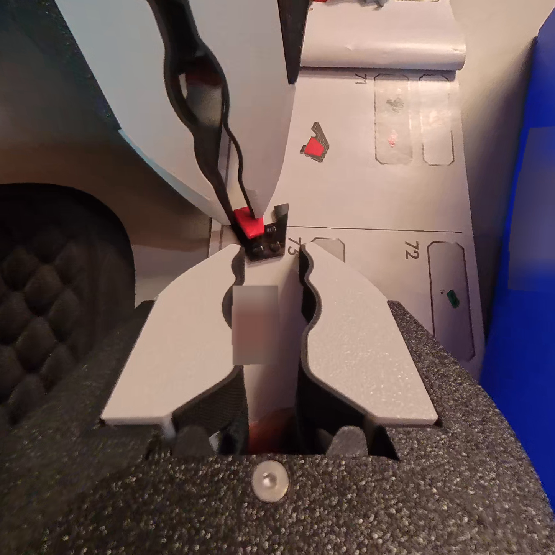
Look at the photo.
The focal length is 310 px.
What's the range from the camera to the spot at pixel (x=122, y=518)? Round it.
The camera is 2in from the spot at pixel (x=122, y=518).
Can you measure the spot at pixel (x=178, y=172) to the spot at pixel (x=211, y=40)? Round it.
roughly 2in
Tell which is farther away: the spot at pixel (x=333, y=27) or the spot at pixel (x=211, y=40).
I think the spot at pixel (x=333, y=27).
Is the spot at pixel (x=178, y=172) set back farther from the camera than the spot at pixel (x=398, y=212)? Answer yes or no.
no
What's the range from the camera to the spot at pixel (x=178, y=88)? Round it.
Maybe 4in.
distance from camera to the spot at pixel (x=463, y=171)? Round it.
Roughly 6in from the viewpoint.
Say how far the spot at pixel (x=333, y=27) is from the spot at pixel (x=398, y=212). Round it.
4in
